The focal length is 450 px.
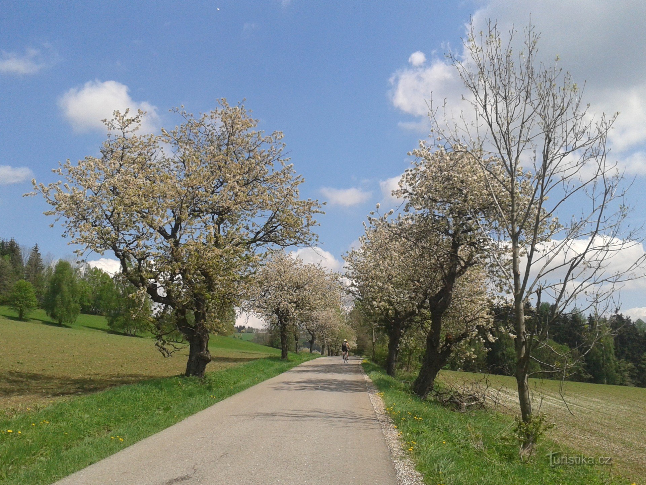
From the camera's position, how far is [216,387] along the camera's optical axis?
16161mm

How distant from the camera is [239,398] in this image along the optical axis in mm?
13864

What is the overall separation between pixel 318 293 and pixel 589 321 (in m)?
36.3

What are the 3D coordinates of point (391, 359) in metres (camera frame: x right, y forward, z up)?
(4.33, 28.12, -7.38)

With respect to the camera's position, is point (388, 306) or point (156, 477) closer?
point (156, 477)

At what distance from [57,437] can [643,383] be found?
284 feet

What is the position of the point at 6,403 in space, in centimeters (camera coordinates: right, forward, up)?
(-889, 1244, -453)

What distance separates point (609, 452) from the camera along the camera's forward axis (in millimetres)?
14737

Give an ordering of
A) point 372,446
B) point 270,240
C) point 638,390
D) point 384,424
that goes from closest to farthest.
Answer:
point 372,446
point 384,424
point 270,240
point 638,390

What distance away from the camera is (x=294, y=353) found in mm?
66800

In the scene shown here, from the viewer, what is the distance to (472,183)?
55.8 ft

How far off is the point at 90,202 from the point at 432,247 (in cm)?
1289

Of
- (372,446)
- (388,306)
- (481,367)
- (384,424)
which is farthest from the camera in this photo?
(481,367)

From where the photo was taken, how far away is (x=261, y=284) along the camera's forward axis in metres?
32.5

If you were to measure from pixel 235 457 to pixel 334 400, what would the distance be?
24.6 ft

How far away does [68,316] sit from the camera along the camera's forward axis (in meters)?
78.7

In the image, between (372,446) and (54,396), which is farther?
(54,396)

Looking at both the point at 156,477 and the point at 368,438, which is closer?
the point at 156,477

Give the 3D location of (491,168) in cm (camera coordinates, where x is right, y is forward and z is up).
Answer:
(645, 1722, 281)

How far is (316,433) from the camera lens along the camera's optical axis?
8.80 metres

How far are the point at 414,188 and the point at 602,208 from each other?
1065 cm

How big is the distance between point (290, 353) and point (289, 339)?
32.1 feet

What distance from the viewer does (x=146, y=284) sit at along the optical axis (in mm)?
16704
